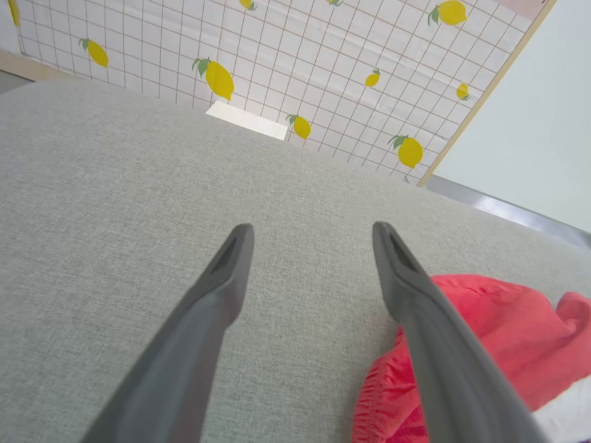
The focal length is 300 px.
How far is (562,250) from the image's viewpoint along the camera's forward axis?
0.427m

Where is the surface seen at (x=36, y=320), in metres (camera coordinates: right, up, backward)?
(-0.140, -0.054, -0.161)

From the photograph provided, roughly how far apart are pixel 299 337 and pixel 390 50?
2.467 ft

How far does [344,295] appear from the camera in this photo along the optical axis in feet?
0.755

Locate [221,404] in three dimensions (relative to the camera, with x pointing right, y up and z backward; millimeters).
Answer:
(-39, -97, -160)

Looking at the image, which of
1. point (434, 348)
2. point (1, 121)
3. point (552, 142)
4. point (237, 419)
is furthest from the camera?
point (552, 142)

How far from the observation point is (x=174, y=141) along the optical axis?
308 millimetres

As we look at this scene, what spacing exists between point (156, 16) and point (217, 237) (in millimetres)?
770

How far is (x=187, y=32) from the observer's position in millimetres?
735

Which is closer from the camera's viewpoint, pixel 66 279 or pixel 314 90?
pixel 66 279

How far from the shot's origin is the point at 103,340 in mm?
164

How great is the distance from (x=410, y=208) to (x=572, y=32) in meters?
0.921

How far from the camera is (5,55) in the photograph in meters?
0.833

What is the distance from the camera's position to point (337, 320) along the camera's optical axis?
21.4 cm

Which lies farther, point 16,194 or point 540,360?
point 16,194

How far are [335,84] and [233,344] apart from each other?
75.8 cm

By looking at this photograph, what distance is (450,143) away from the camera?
2.799ft

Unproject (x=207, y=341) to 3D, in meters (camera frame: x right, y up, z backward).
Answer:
(-0.020, -0.027, -0.069)

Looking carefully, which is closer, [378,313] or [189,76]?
[378,313]

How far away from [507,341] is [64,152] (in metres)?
0.367

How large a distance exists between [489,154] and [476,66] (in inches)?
17.28

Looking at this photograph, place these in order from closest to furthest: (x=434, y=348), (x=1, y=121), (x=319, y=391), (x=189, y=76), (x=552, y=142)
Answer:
(x=434, y=348), (x=319, y=391), (x=1, y=121), (x=189, y=76), (x=552, y=142)

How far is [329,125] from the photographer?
33.87 inches
